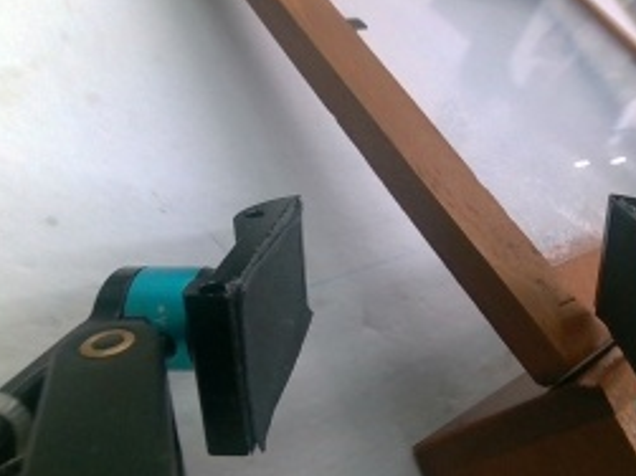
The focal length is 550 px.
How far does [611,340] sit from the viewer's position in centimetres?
9.3

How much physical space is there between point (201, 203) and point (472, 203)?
2.40 inches

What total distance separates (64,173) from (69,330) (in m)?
0.03

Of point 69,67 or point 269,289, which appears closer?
point 269,289

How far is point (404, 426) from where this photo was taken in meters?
0.12

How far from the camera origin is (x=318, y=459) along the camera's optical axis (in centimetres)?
11.2

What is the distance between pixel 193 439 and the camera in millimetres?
101

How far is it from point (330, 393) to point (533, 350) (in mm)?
47

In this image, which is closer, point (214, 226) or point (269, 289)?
point (269, 289)

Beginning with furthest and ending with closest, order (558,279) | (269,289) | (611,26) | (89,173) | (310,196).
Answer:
(611,26)
(310,196)
(89,173)
(558,279)
(269,289)

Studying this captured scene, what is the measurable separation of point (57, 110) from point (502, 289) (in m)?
0.10

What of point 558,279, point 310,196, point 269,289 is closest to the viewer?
point 269,289

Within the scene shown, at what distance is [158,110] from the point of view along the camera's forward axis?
0.453ft

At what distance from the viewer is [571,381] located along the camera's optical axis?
0.09 metres

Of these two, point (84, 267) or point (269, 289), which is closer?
point (269, 289)

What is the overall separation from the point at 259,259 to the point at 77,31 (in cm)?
9.4

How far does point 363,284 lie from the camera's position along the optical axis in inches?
5.53

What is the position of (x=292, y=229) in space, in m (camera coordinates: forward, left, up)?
(0.089, 0.004, 0.001)

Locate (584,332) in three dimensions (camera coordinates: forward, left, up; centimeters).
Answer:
(9.4, -4.8, -1.7)

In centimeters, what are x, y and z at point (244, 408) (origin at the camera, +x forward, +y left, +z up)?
(7.2, 0.9, -2.2)

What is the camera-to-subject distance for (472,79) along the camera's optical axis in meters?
0.20

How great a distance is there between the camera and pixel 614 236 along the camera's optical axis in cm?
8.6

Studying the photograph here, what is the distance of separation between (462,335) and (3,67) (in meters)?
0.12
